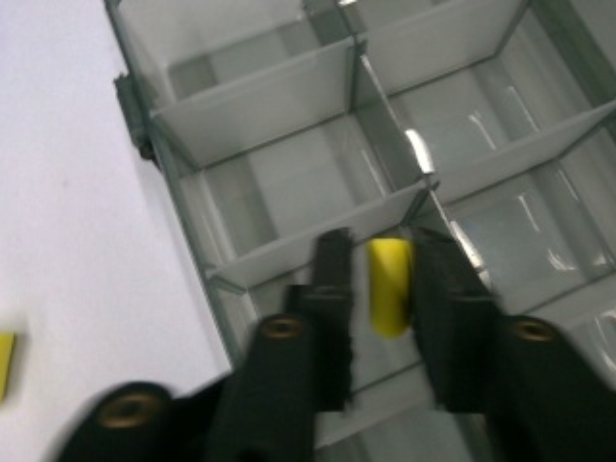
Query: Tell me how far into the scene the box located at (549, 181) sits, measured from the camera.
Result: I'd estimate 14.9 centimeters.
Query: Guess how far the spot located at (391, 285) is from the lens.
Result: The camera is 9.0 centimeters from the spot located at (391, 285).
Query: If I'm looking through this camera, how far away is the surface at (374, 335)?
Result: 14.0 centimeters from the camera.
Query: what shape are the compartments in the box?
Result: They're rectangular.
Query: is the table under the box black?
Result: No, it's white.
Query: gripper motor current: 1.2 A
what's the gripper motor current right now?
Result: The gripper motor current is 1.2 A.
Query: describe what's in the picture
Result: A dark two-fingered gripper holds a small yellow object over a clear grey divided box on a white surface, with another yellow item at the left edge.
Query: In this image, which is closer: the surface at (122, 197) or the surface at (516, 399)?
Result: The surface at (516, 399), it seems.
